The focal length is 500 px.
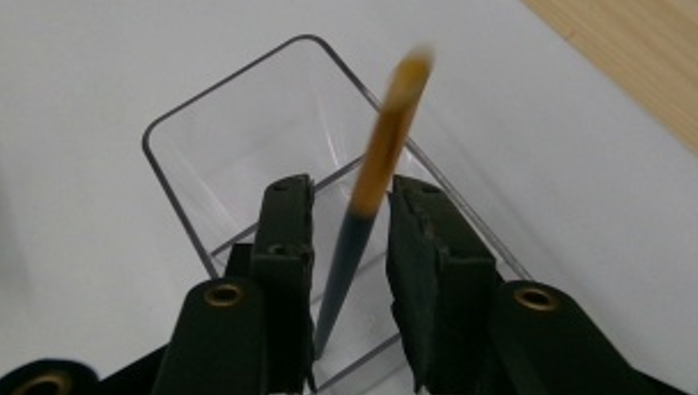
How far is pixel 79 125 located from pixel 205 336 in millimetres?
252

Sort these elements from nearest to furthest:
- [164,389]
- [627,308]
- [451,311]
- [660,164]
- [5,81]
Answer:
[164,389] < [451,311] < [627,308] < [660,164] < [5,81]

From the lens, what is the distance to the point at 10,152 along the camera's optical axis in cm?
26.3

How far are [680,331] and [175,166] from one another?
0.651ft

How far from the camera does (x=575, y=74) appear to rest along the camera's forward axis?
0.838 feet

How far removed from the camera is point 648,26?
29.3 centimetres

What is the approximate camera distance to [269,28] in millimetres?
283

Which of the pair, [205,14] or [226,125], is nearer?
[226,125]

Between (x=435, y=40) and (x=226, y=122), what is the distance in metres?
0.158

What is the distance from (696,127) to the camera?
0.268 m

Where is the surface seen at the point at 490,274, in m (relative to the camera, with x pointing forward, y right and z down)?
(0.074, 0.020, 0.011)

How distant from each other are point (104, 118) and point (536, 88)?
23.0cm

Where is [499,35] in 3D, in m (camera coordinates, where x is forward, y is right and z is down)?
(0.268, 0.078, -0.085)

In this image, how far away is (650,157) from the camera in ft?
0.774

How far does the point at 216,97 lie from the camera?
0.468 feet

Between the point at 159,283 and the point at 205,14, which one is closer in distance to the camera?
the point at 159,283

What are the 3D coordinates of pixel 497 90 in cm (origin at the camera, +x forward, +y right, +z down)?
(25.4, 7.3, -5.3)

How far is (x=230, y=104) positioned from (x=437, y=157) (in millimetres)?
122

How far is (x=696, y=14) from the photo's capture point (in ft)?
0.964

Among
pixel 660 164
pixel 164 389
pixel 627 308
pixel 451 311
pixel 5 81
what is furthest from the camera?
pixel 5 81

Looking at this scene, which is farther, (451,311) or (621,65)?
(621,65)

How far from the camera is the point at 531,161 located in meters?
0.239

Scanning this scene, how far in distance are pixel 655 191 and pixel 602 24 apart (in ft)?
0.385
